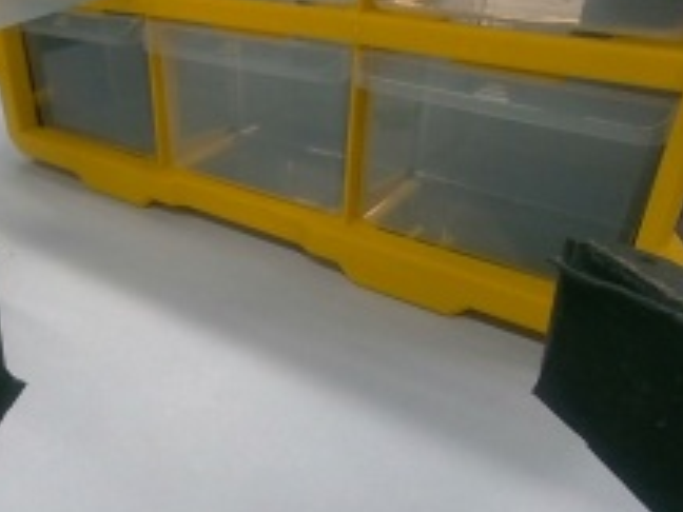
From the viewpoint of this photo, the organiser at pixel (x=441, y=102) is 27.8 cm away.
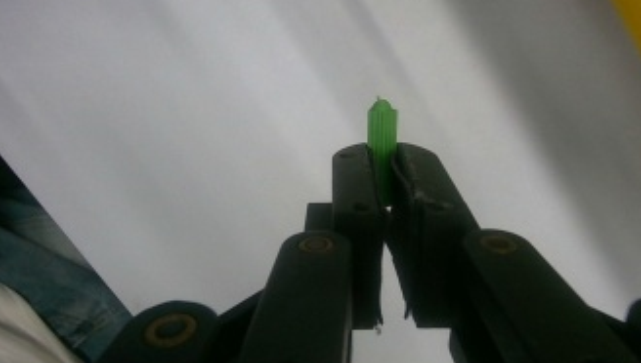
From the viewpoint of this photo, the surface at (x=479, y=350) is 7.1 cm away.
